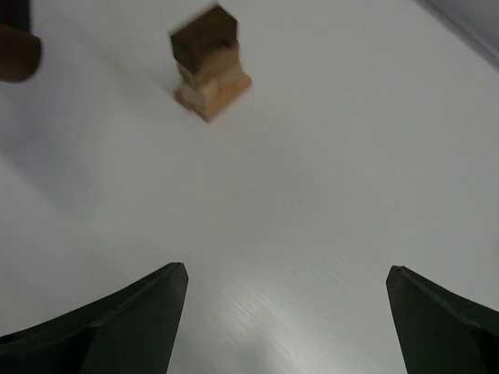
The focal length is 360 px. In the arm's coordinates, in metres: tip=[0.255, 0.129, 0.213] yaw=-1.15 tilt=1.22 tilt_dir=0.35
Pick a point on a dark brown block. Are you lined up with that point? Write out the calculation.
Dark brown block: pixel (211, 31)
Spot straight below the gripper: (246, 326)
Error right in the image ≈ -0.047 m
Error up in the image ≈ 0.249 m
Image right, in the arm's axes = (cos(yaw), sin(yaw)) = (cos(-1.15), sin(-1.15)) = (0.408, -0.913)
Image up, in the arm's axes = (-sin(yaw), cos(yaw)) = (0.913, 0.408)
Move = error right * image right + error up * image up = -0.047 * (0.408, -0.913) + 0.249 * (0.913, 0.408) = (0.208, 0.145) m
Target = tip + move = (0.255, 0.129) + (0.208, 0.145) = (0.463, 0.274) m
Length of the move = sqrt(0.208^2 + 0.145^2) = 0.254 m
Lined up (within 0.02 m)? 0.254 >= 0.02, so no
